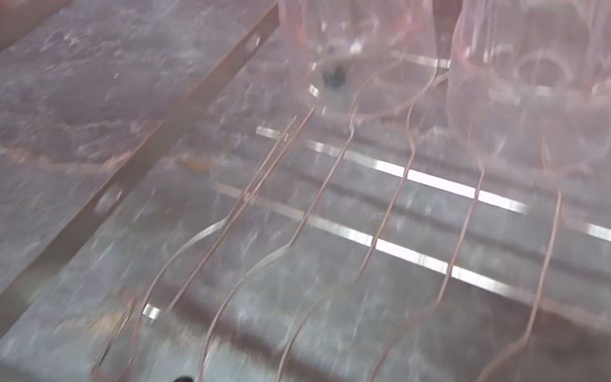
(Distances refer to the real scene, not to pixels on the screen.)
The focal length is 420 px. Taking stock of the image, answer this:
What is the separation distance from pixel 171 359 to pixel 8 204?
17.3 centimetres

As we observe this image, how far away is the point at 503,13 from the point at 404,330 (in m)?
0.144

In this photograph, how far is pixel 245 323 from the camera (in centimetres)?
23.5

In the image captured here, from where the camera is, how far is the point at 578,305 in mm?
188

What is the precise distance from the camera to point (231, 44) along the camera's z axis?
0.375m

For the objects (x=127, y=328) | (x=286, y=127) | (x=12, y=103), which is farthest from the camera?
(x=12, y=103)

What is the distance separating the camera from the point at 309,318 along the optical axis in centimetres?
22.6

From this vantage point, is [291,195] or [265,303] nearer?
[265,303]

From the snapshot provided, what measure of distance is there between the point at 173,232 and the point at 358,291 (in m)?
0.121

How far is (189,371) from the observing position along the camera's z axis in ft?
0.756

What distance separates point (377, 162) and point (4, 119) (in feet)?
0.982

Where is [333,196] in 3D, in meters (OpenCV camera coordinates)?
(0.019, 0.003, 0.262)

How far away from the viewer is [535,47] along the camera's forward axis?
14.0 centimetres

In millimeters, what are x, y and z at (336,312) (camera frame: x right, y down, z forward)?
(18, 58, 224)

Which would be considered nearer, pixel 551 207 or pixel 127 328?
pixel 551 207

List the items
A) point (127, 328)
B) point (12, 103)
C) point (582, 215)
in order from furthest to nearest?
point (12, 103), point (127, 328), point (582, 215)

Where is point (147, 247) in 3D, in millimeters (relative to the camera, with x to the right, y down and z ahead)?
(-89, 30, 279)

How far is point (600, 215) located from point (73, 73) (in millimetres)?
414

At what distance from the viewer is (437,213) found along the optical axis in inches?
9.28

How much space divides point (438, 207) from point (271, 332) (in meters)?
0.109

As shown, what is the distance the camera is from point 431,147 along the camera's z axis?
0.261 meters

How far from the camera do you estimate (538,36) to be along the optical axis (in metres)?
0.136

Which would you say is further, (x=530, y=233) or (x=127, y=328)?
(x=127, y=328)
